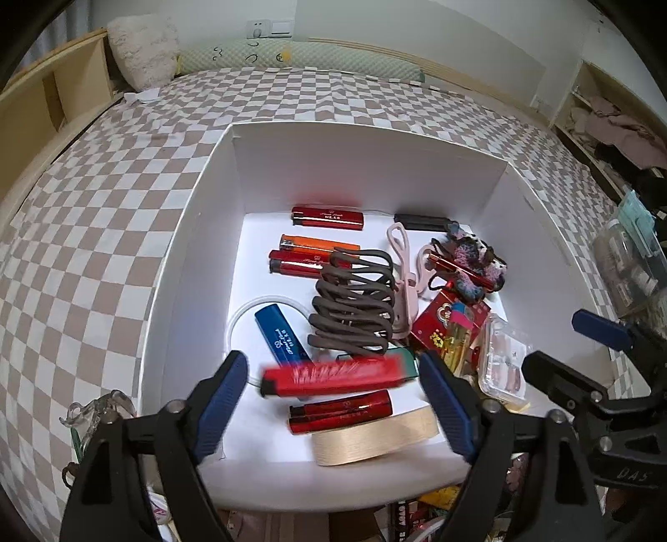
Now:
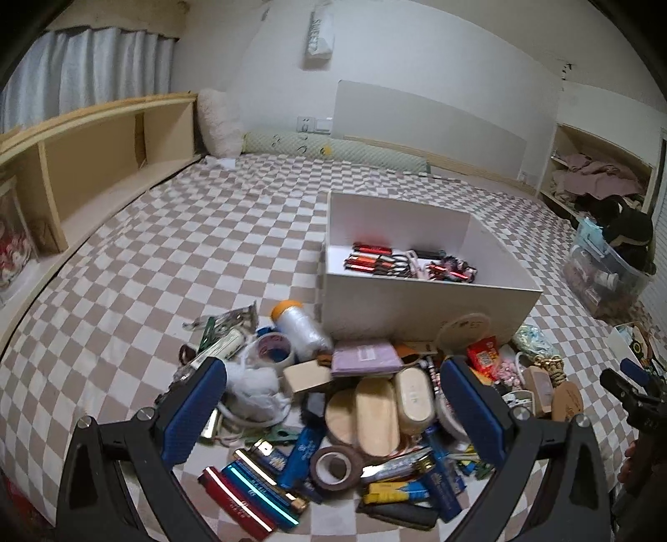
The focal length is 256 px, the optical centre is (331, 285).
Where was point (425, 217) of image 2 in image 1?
[428, 162]
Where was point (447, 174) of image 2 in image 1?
[447, 86]
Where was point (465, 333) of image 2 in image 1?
hidden
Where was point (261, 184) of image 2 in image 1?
[179, 115]
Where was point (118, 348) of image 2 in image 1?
out of view
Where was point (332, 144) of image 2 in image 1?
[291, 48]
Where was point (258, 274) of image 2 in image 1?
[133, 301]
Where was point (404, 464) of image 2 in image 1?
out of view
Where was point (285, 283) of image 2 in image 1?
hidden
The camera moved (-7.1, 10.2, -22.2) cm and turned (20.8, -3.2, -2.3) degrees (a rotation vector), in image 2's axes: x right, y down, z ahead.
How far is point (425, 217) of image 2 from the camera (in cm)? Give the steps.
Match in image 1: (428, 162)
Lens distortion: too large to triangulate
Depth ≈ 48.0 cm
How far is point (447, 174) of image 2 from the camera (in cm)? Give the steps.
Match in image 1: (447, 86)
Lens distortion: too large to triangulate
Depth ≈ 115.6 cm
